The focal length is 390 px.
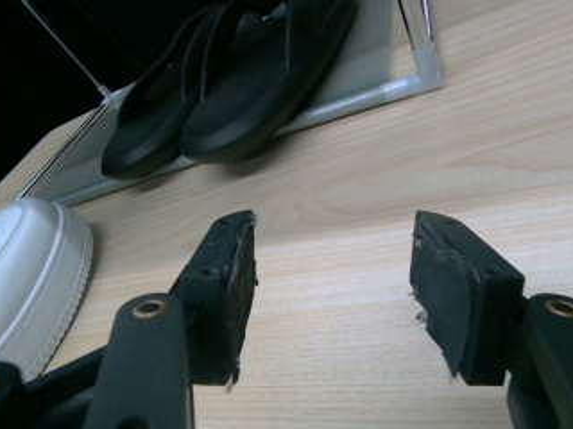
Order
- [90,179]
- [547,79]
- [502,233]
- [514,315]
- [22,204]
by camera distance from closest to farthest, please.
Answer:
[514,315]
[502,233]
[547,79]
[22,204]
[90,179]

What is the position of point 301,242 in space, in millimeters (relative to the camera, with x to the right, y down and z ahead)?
(8, 14, 196)

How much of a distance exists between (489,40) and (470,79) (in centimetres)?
3.7

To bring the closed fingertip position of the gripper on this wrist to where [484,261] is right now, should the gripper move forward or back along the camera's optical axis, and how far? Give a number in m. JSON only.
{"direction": "back", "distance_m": 0.040}

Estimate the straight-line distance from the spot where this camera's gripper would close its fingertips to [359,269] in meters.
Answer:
0.061

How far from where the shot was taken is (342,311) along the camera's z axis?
0.158m

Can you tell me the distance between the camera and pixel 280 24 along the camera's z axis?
33.7 centimetres

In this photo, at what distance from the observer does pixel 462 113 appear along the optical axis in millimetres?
199

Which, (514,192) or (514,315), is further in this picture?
(514,192)

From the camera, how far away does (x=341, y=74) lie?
283 mm

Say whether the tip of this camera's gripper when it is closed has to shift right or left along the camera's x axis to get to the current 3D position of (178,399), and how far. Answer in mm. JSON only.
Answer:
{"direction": "left", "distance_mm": 27}

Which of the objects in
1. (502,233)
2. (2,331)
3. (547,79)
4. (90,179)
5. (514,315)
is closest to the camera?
(514,315)

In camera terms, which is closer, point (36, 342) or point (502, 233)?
point (502, 233)

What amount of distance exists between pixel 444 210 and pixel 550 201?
0.039m

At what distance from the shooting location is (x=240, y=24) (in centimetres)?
37.7

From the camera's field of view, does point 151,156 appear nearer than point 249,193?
No

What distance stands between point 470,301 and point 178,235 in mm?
215

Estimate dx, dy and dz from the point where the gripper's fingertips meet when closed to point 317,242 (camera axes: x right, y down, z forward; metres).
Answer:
(0.003, 0.007, 0.078)

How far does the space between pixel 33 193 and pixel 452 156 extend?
1.560 ft

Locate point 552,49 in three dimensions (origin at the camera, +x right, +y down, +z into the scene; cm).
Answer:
(13.9, -8.6, 19.6)

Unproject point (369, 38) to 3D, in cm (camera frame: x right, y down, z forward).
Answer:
(6.6, -13.8, 30.2)

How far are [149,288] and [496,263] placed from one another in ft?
0.670

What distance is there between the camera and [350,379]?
5.42 inches

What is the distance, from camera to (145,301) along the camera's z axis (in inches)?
2.76

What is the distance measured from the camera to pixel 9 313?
0.746 feet

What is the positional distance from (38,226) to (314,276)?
0.662 ft

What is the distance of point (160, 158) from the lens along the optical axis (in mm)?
301
